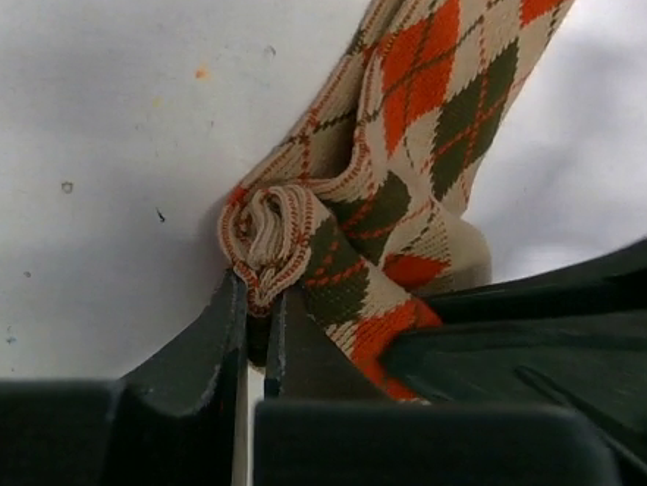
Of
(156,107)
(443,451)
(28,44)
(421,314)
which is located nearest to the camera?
(443,451)

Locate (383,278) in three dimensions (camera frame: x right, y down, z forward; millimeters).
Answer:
(17, 10, 167)

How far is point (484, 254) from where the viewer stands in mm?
207

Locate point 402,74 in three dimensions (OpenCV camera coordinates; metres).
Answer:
(0.025, -0.053, 0.178)

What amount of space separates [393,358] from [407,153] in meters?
0.066

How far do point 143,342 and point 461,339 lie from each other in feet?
0.289

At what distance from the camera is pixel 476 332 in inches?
6.25

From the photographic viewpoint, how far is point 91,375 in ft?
0.506

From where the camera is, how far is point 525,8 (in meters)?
0.201

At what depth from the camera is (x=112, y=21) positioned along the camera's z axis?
0.125m

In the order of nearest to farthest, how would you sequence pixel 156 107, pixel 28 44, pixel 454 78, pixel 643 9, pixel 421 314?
pixel 28 44, pixel 156 107, pixel 421 314, pixel 454 78, pixel 643 9

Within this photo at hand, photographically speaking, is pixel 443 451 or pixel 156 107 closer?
pixel 443 451

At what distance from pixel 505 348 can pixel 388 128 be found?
0.072 m

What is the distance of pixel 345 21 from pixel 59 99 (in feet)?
0.278

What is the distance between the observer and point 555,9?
0.210 m

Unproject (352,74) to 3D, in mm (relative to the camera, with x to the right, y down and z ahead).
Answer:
(9, -51, 171)

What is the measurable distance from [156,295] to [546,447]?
0.453 feet

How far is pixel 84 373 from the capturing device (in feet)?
0.500

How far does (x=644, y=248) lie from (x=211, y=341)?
141 millimetres

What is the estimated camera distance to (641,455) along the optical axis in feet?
0.508

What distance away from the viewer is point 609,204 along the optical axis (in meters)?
0.321

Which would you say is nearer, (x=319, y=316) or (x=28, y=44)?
(x=28, y=44)

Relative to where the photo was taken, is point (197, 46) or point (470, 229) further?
point (470, 229)
